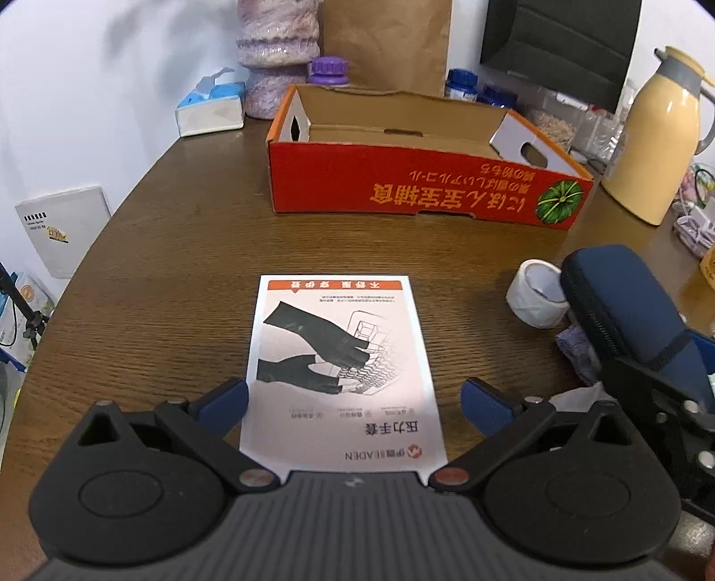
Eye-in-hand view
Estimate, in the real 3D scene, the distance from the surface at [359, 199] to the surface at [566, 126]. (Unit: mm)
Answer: About 487 millimetres.
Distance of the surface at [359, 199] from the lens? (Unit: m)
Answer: The depth is 0.283 metres.
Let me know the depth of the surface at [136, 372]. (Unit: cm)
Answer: I'd estimate 17.6 centimetres.
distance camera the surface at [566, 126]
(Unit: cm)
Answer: 46.6 centimetres, roughly.
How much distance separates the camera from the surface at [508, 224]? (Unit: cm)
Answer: Its depth is about 31.2 centimetres.
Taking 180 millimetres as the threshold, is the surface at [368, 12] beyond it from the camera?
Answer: yes
